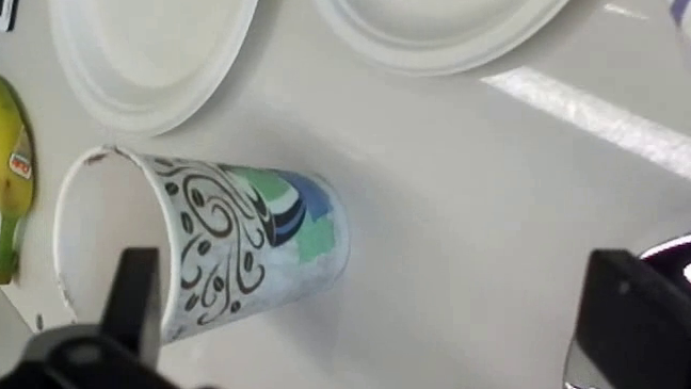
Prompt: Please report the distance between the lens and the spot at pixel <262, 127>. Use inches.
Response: Around 16.0 in.

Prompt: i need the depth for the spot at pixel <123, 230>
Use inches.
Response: Close to 13.1 in.

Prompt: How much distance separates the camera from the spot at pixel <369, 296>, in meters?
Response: Estimated at 0.366 m.

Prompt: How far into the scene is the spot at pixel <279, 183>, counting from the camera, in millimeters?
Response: Around 349 mm.

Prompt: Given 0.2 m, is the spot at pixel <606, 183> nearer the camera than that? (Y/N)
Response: N

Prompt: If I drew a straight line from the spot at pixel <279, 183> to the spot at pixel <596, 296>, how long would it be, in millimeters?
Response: Looks like 203 mm.

